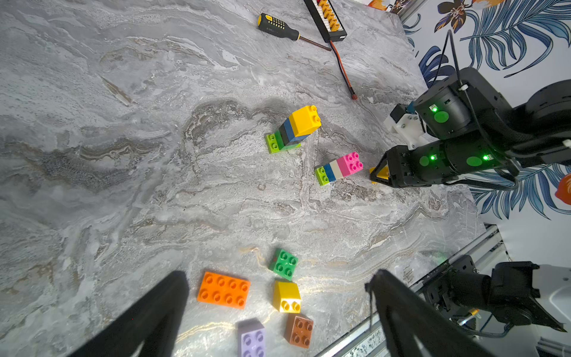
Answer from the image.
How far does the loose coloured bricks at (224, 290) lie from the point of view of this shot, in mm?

Close to 262mm.

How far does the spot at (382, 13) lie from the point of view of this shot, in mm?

Close to 668mm.

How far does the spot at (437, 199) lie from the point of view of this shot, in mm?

Close to 514mm.

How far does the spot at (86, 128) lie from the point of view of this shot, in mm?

Close to 254mm.

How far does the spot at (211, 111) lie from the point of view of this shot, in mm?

Close to 327mm.

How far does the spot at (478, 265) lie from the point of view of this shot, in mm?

Close to 511mm.

